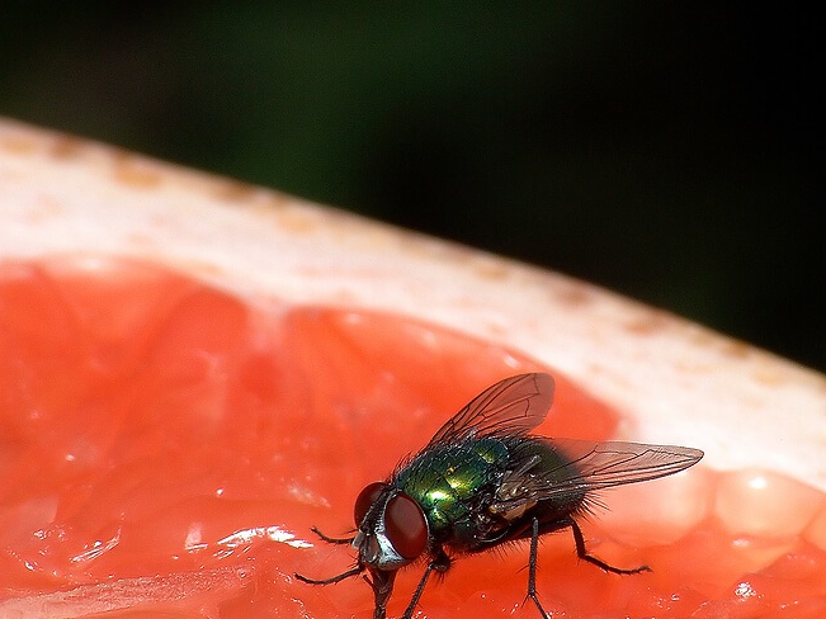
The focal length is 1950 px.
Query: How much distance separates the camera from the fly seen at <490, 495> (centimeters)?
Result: Approximately 6.1 centimeters.
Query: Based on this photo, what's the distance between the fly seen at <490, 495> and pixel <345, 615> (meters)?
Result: Approximately 0.007 meters.
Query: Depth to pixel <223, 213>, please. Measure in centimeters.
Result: Approximately 7.1 centimeters.
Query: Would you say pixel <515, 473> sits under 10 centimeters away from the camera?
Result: Yes.
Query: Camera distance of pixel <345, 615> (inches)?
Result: Approximately 2.2 inches.
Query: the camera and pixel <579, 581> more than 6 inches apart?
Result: No.
